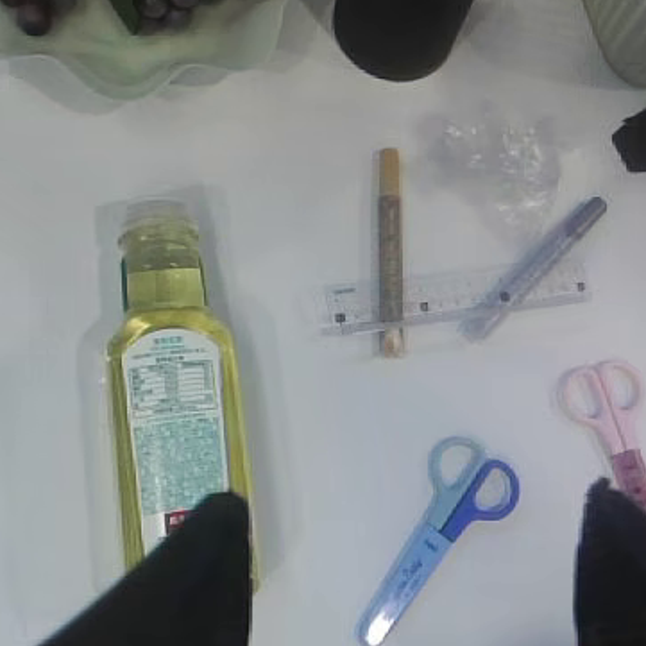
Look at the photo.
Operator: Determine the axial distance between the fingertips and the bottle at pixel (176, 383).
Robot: 270 millimeters.
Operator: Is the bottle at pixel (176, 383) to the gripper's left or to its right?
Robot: Left.
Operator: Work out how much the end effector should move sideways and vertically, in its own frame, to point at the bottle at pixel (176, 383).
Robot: Left: 108 millimeters and down: 102 millimeters.
